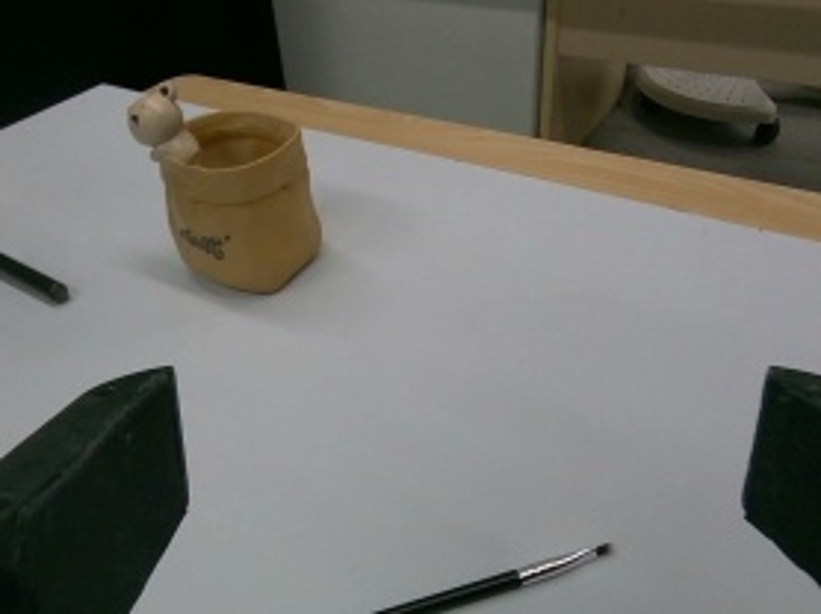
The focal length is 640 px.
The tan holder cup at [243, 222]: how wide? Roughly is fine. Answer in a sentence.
It's about 76 mm across.
